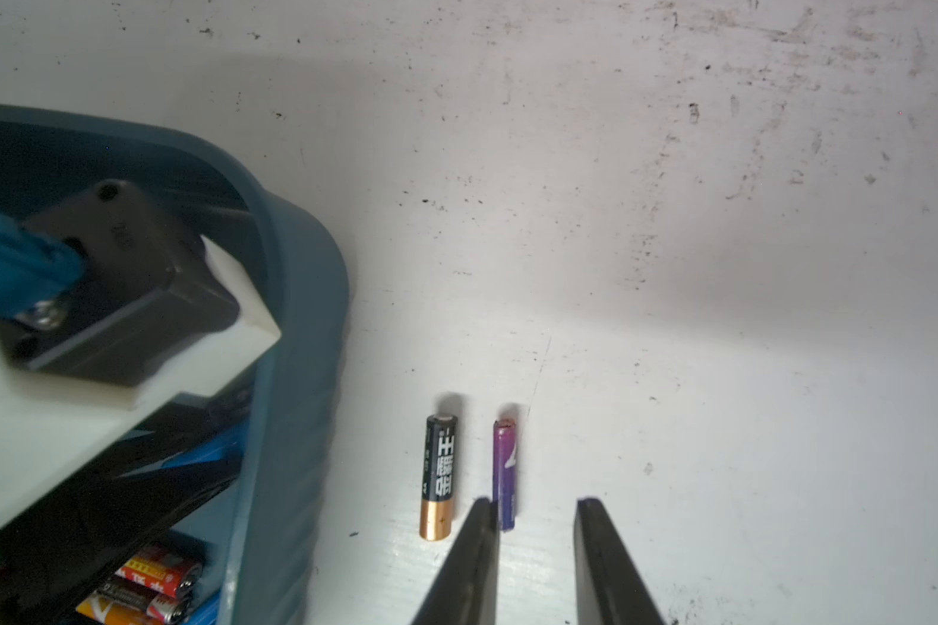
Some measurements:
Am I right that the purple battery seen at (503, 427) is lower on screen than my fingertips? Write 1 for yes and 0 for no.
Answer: 0
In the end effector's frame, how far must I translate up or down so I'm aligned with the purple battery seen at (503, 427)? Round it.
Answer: Down 0.04 m
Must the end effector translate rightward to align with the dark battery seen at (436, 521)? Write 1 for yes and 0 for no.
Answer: 0
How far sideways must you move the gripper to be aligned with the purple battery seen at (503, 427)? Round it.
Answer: Left 0.01 m
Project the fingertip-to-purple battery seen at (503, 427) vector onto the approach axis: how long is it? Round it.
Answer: 0.07 m
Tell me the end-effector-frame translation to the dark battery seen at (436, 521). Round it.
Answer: Left 0.04 m, down 0.07 m and forward 0.05 m
